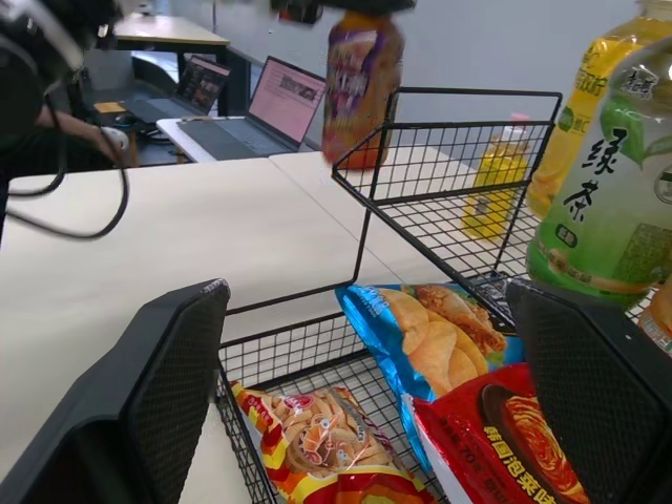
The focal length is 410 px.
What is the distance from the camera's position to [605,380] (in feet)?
0.221

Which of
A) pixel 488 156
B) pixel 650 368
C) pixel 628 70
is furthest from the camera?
pixel 488 156

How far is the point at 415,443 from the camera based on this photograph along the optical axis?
249mm

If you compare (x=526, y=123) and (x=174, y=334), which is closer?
(x=174, y=334)

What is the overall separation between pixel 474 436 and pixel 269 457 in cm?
11.2

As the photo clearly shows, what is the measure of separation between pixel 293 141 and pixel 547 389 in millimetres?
1152

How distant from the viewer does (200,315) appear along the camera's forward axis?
8.2cm

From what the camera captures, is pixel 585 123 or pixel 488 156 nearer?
pixel 585 123

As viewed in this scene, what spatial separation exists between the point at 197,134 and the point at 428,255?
1.111 meters

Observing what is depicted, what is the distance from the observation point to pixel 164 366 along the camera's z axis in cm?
6.6

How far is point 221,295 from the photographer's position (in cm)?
9.6

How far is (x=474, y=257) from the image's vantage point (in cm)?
53.3

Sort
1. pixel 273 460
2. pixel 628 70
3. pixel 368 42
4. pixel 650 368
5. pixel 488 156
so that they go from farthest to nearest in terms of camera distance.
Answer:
pixel 488 156 > pixel 368 42 > pixel 273 460 > pixel 628 70 > pixel 650 368

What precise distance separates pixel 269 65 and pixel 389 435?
4.081 ft

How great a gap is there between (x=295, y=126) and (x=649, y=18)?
1.014 m

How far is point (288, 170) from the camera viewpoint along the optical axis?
707 mm

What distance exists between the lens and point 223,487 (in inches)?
10.29

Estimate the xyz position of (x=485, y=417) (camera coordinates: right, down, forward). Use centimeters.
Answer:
(8.3, 9.1, 22.9)

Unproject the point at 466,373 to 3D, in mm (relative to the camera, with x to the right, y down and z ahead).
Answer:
(83, 77, 265)

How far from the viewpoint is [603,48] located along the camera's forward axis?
0.237 metres

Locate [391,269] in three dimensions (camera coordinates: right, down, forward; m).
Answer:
(0.062, 0.017, 0.489)

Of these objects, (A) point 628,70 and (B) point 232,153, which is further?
(B) point 232,153

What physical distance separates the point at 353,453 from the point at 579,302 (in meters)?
0.192
